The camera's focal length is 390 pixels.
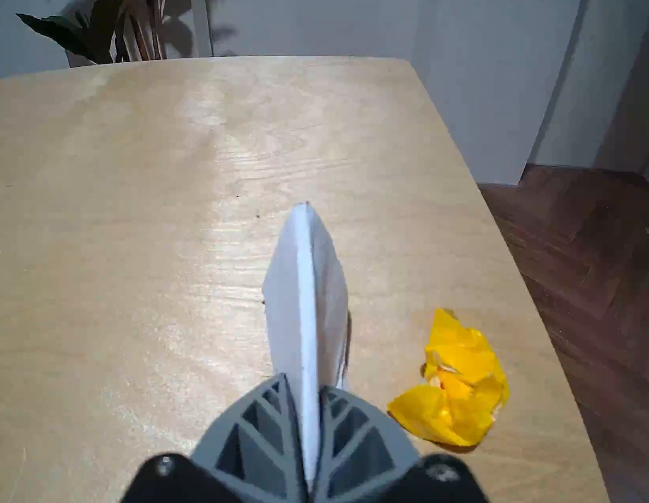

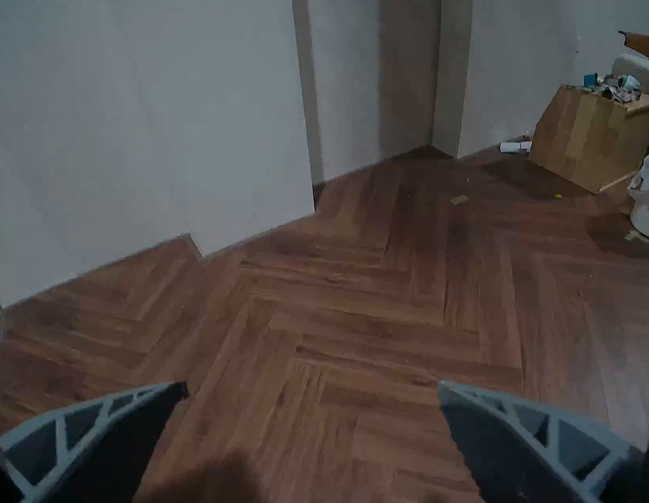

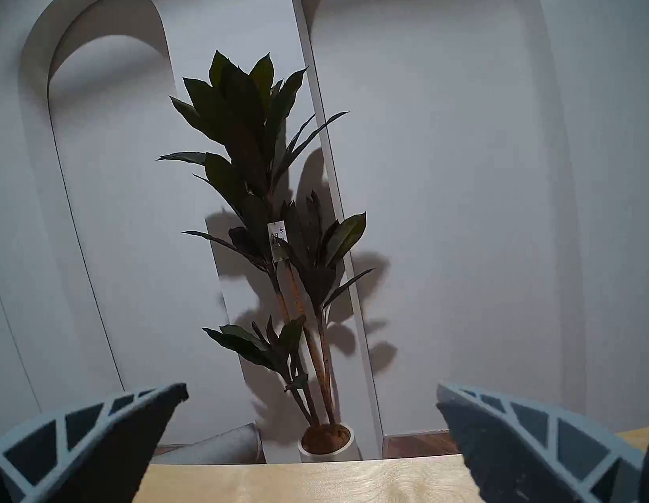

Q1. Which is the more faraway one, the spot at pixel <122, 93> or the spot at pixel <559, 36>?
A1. The spot at pixel <122, 93>

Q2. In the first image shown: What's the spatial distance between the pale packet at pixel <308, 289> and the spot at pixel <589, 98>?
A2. 78.5 inches

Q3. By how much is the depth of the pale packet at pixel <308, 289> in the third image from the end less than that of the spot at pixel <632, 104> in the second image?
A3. 50.3 inches

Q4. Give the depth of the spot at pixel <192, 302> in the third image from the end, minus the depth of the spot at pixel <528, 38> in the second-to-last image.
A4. -60.5 inches

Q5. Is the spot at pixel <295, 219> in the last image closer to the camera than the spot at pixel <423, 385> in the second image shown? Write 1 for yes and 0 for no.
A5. 0

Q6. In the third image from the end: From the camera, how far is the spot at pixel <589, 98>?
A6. 62.2 inches

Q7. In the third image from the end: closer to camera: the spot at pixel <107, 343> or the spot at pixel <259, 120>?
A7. The spot at pixel <107, 343>

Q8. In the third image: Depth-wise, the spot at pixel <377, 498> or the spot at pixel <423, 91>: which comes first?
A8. The spot at pixel <377, 498>

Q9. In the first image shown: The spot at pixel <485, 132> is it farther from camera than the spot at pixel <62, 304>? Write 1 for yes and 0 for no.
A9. 1

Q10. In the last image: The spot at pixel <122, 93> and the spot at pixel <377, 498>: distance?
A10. 72.6 inches

